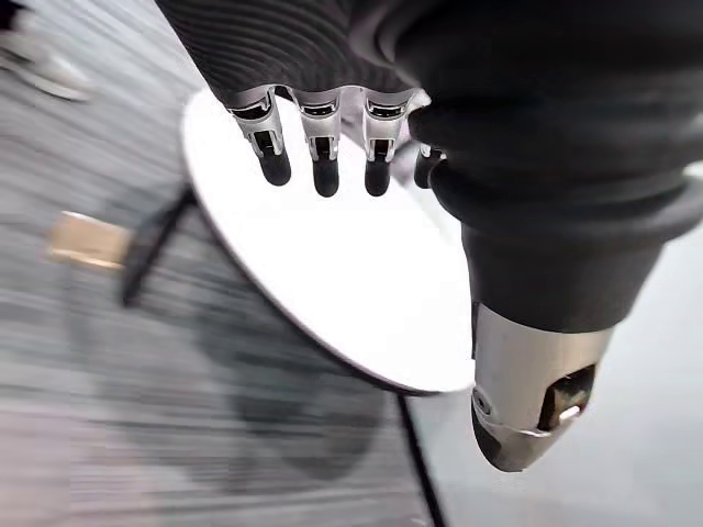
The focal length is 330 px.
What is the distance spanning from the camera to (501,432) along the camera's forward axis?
15.0cm

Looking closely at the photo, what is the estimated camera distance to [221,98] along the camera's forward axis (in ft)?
0.312

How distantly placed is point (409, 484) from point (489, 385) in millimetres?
955

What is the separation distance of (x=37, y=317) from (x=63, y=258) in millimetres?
141

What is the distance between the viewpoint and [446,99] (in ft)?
0.220

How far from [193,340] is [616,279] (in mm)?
812

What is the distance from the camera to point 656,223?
80 millimetres

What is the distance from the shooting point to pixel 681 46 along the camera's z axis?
0.052 m

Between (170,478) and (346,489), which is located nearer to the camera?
(170,478)

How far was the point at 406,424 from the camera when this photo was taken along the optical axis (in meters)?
1.050

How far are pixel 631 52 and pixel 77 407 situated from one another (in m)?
0.769

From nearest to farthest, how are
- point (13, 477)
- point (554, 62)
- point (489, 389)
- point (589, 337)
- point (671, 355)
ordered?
1. point (554, 62)
2. point (589, 337)
3. point (489, 389)
4. point (13, 477)
5. point (671, 355)

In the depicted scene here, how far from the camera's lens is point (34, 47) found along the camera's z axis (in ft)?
2.746

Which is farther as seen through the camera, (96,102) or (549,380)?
(96,102)

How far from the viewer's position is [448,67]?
0.060 meters

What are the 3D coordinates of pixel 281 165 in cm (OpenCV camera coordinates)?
(-3.6, -5.0, 15.2)

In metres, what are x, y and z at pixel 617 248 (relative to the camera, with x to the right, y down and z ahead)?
(0.064, -0.006, 0.082)
